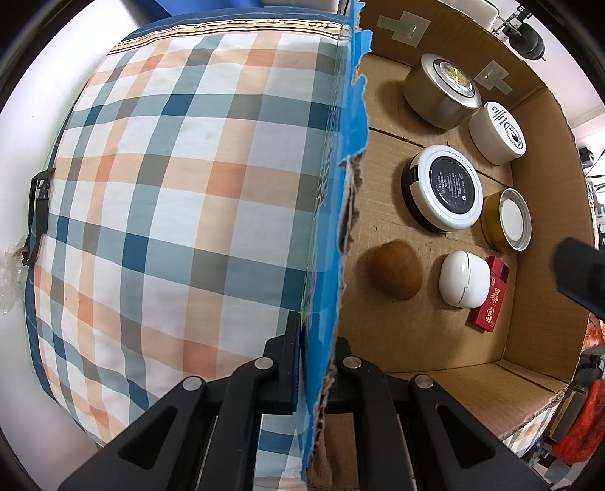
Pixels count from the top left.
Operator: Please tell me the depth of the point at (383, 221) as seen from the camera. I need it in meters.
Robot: From where the picture was taken, the point at (383, 221) is about 0.172 m away.
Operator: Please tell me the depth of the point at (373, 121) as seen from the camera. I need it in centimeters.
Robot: The point at (373, 121) has a depth from the camera of 17.5 cm.
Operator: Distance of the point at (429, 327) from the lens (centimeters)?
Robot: In camera coordinates, the point at (429, 327) has a depth of 17.1 cm.
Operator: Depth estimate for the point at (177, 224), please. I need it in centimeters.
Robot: The estimated depth of the point at (177, 224) from the camera is 16.7 cm.
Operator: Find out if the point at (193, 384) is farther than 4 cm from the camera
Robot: Yes
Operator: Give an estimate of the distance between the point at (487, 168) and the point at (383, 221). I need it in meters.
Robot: The point at (487, 168) and the point at (383, 221) sit about 0.160 m from each other.
